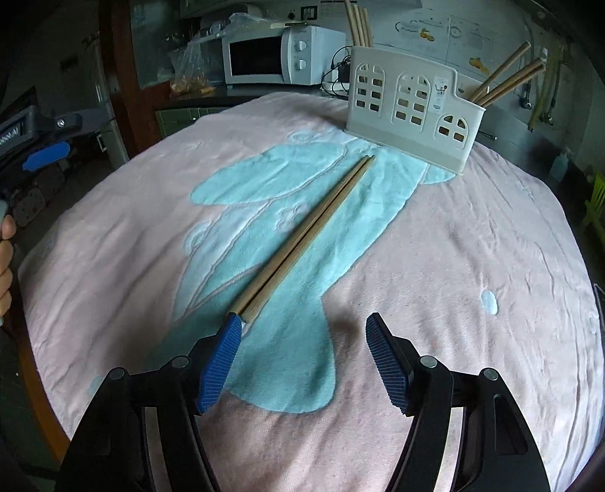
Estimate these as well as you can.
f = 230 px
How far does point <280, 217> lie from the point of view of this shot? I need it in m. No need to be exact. 0.19 meters.
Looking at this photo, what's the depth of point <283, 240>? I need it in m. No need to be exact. 0.17 meters.
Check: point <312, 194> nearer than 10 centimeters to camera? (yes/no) No.
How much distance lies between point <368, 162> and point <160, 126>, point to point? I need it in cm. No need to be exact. 119 centimeters.
